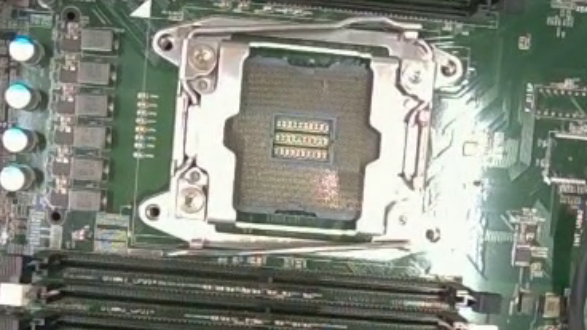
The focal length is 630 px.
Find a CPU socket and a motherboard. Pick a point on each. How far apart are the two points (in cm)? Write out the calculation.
CPU socket: pixel (302, 134), depth ≈ 20.8 cm
Motherboard: pixel (244, 134), depth ≈ 20.7 cm
Gap across the image ≈ 1.9 cm
Depth gap = 20.8 - 20.7 = 0.1 cm
Distance = √(gap across the image² + depth gap²) = √(1.9² + 0.1²) = 1.9 cm
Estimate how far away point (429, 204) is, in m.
0.21
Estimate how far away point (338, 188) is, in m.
0.21
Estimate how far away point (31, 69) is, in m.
0.21
